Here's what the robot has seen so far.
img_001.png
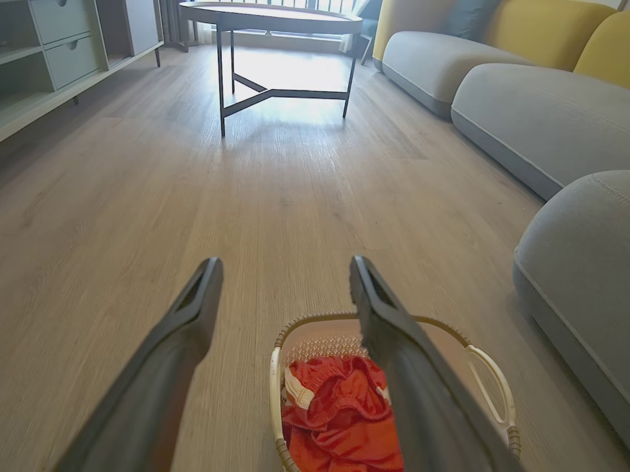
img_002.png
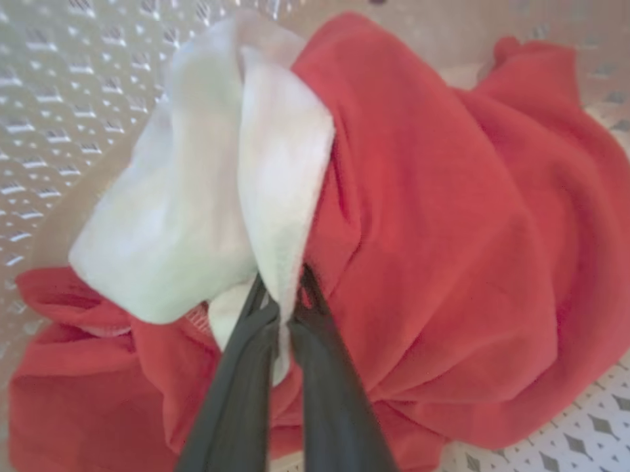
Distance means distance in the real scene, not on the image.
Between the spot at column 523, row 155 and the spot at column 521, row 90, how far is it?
Approximately 0.03 m.
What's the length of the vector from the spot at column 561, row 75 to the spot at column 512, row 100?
Approximately 0.02 m.
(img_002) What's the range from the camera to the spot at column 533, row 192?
Approximately 0.11 m.
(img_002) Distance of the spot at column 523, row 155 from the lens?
Approximately 0.11 m.
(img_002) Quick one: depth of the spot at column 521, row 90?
Approximately 0.12 m.
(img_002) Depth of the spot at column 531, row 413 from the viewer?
Approximately 0.13 m.
